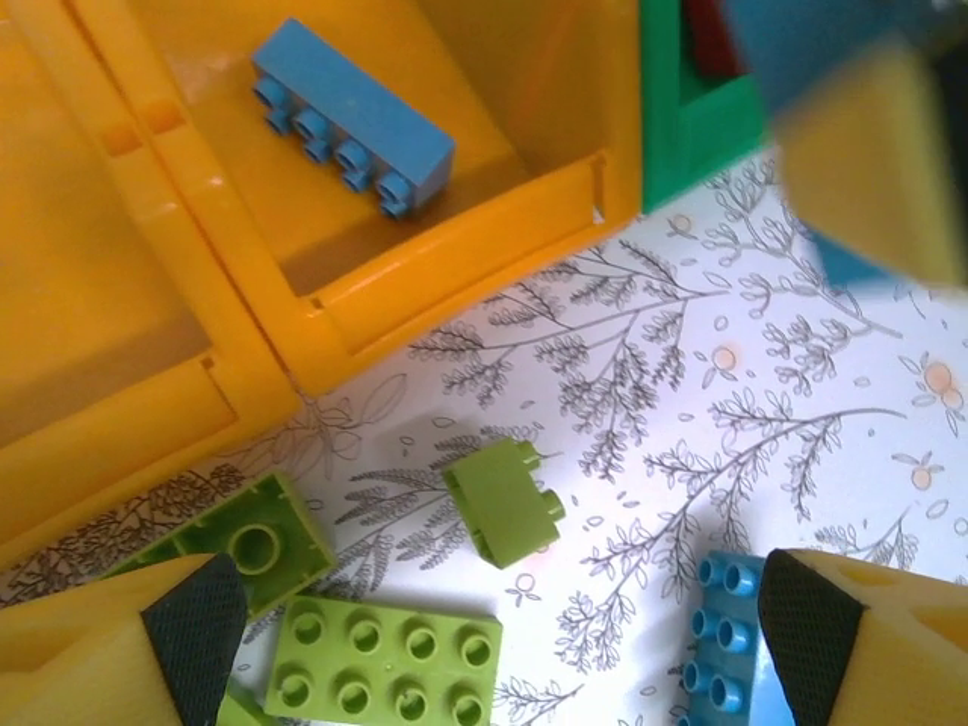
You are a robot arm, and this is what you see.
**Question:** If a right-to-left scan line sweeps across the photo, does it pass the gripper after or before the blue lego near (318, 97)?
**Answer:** Before.

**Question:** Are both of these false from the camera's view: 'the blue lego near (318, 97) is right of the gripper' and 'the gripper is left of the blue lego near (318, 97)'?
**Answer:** Yes.

